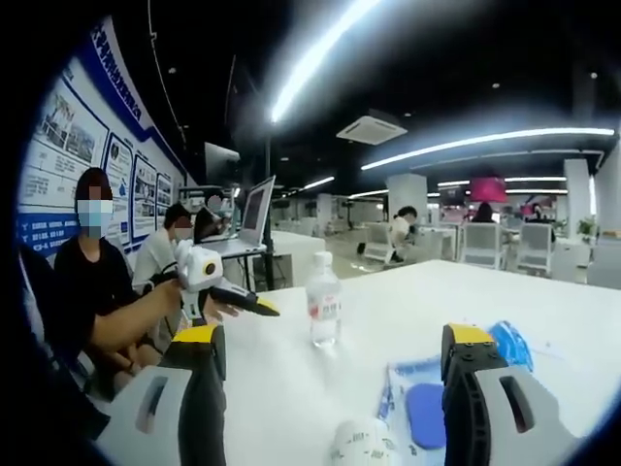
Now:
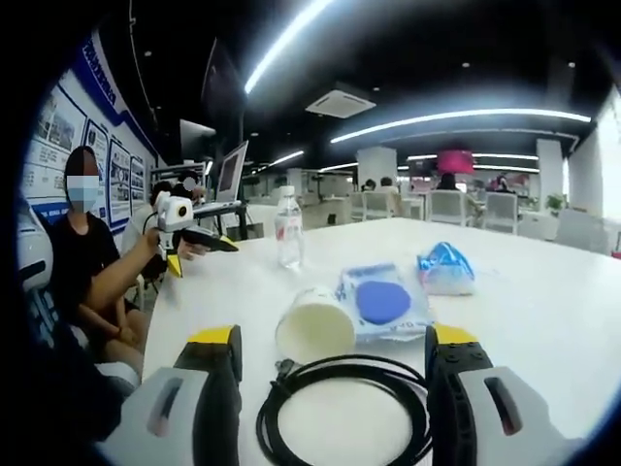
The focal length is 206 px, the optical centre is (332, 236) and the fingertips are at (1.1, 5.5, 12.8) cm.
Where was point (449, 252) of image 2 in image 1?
[510, 338]
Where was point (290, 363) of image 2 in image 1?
out of view
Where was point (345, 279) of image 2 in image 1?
[393, 377]
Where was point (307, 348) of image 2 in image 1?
out of view
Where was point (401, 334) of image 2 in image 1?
out of view
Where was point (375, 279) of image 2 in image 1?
[429, 379]
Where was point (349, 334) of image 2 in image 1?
out of view
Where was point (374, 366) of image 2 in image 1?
out of view
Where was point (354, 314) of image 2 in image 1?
[404, 435]
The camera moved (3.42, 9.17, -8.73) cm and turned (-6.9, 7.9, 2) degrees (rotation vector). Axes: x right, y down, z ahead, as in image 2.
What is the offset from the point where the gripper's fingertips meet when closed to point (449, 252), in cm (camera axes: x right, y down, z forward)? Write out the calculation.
In image 1: (510, 338)
Lens distortion: too large to triangulate
Depth by eye ≈ 31.3 cm
Right of the camera ≈ 20.2 cm
Down from the camera ≈ 2.8 cm
Offset = (right, down, depth) - fingertips = (20.2, 2.8, 31.3) - (1.1, 5.5, 12.8) = (19.1, -2.7, 18.5) cm
Would the fingertips close on that exact spot? no
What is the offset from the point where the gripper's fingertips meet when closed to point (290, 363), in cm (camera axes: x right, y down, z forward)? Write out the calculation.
In image 1: out of view, so can't triangulate
Depth by eye ≈ 16.8 cm
Right of the camera ≈ -4.0 cm
Down from the camera ≈ 12.3 cm
Offset = (right, down, depth) - fingertips = (-4.0, 12.3, 16.8) - (1.1, 5.5, 12.8) = (-5.1, 6.8, 4.0) cm
Would the fingertips close on that exact spot? no
